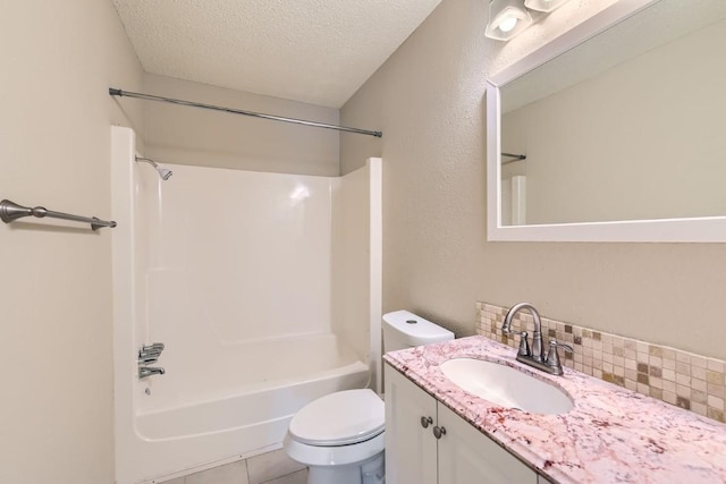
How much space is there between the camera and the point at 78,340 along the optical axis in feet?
3.58

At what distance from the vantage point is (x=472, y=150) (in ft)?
4.27

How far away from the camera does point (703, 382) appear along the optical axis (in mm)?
685

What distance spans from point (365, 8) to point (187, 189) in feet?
5.61

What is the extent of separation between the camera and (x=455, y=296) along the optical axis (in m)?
1.40

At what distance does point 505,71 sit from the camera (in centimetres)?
114

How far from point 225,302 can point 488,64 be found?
2.30 meters

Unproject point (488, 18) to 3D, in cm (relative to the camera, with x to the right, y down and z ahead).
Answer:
(52, -92, 122)

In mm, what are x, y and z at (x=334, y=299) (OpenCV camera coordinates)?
(-261, 523, 2666)

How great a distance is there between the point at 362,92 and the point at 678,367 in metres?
2.30

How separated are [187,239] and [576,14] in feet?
8.14

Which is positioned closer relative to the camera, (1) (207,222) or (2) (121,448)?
(2) (121,448)

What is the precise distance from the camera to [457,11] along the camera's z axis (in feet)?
4.50

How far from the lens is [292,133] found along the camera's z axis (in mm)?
2619

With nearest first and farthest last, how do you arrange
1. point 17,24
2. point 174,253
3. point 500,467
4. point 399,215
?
point 500,467 < point 17,24 < point 399,215 < point 174,253

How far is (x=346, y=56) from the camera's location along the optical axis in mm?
1914

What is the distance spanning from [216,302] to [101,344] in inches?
39.1

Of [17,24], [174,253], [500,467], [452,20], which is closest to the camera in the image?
[500,467]

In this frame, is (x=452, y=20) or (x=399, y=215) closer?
(x=452, y=20)

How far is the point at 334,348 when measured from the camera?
2561 millimetres

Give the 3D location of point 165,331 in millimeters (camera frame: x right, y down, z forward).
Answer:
(-1416, 641, 2111)

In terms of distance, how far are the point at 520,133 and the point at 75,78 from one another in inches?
65.2
